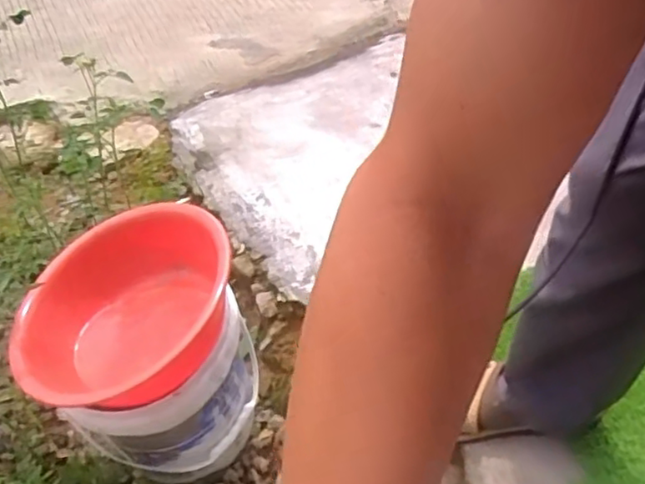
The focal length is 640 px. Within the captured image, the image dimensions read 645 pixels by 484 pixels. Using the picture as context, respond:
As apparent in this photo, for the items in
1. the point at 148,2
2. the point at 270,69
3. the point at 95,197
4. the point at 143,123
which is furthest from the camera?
the point at 148,2

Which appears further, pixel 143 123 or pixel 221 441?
pixel 143 123

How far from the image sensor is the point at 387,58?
1767mm

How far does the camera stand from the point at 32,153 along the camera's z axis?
1.519 m

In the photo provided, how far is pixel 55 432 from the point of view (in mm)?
1081

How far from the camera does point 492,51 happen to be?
0.215 metres

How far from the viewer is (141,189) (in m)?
1.475

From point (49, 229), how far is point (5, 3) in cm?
105.5

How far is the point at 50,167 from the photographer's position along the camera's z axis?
1.524 metres

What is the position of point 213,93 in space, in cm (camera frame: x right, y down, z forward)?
(-29.7, -40.3, 171.0)

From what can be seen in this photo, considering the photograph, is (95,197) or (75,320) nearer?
(75,320)

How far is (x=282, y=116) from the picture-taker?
1.534m

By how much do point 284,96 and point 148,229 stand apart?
30.32 inches

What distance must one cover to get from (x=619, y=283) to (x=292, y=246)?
0.653 metres

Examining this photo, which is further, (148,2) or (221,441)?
(148,2)

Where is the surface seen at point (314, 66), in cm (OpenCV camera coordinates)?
(-2.6, -47.7, 174.9)

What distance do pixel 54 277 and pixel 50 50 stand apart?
1.244 meters

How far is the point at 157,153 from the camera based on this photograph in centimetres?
154.4

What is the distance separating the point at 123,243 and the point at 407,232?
2.478 feet

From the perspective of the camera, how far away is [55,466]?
1.038 m

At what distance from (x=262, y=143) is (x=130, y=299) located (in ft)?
2.086

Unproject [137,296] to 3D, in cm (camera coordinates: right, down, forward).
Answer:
(-27.9, 8.3, 93.6)

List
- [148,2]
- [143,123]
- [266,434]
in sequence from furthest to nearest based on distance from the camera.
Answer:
[148,2] > [143,123] > [266,434]
